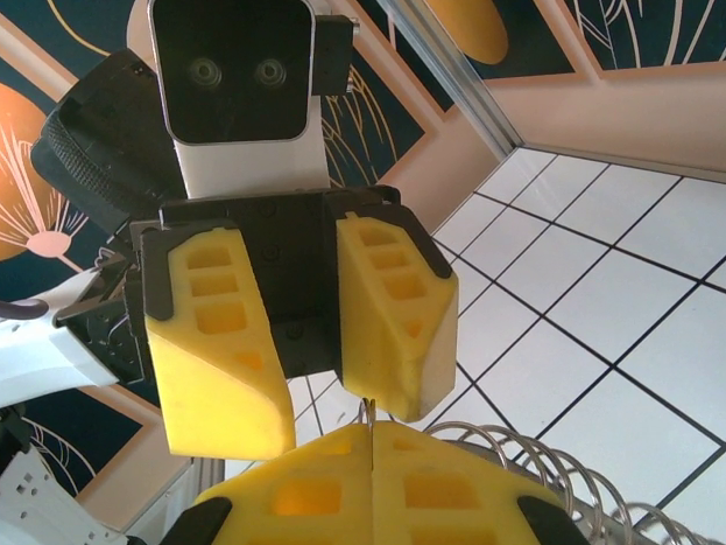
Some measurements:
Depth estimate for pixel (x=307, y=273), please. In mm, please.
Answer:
The camera is 165 millimeters from pixel (x=307, y=273).
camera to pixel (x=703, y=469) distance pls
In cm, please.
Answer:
About 29.9 centimeters.
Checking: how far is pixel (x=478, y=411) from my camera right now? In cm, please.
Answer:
Roughly 45.8 centimeters from the viewpoint.
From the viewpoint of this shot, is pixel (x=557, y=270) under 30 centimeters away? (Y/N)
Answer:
N
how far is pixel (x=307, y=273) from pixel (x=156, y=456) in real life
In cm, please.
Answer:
About 82.4 centimeters, straight-line.
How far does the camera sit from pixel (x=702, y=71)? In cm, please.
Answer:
That's 38.6 centimeters.
